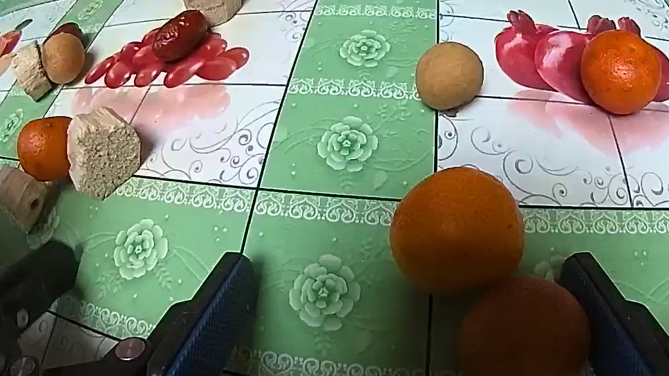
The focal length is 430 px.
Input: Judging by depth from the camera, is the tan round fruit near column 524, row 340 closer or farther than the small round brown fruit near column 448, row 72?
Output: closer
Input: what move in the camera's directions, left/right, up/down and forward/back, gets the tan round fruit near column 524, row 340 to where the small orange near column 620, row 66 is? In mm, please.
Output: right: 52 millimeters, up: 73 millimeters and forward: 52 millimeters
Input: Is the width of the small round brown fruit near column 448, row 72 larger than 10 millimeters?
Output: yes
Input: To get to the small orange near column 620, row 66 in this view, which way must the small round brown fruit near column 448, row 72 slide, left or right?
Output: right
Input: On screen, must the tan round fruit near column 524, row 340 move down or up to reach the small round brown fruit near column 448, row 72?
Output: up
